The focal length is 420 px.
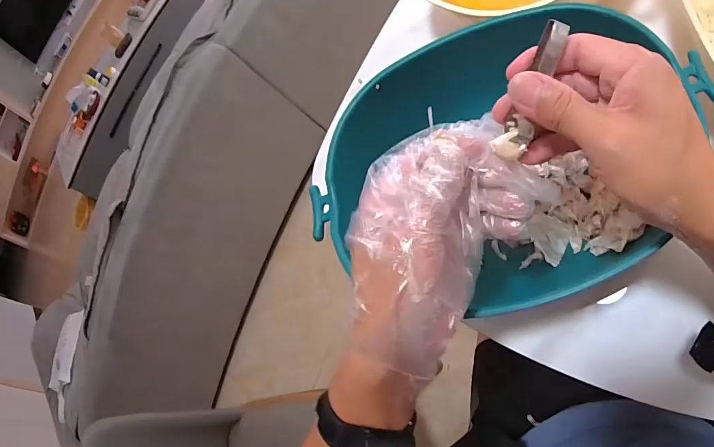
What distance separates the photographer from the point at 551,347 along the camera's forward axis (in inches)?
13.55

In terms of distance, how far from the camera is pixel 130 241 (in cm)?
104.6

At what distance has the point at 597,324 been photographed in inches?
13.01

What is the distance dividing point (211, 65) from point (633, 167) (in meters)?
1.131

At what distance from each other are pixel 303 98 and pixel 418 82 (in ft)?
3.038

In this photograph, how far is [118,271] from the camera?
3.451ft

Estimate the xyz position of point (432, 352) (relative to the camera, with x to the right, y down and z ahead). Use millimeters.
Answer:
(43, 80, 252)

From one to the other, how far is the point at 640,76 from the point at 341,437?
300 millimetres

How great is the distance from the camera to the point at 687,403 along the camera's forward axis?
0.264 metres

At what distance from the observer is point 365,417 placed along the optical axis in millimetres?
274

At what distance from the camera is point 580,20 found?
0.924 feet

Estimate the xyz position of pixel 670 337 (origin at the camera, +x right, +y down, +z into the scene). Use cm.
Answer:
(26.4, 11.5, 28.9)

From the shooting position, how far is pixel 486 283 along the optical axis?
36.9cm

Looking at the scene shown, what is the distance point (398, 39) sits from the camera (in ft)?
1.745

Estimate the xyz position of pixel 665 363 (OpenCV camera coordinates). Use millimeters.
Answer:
(256, 139, 285)
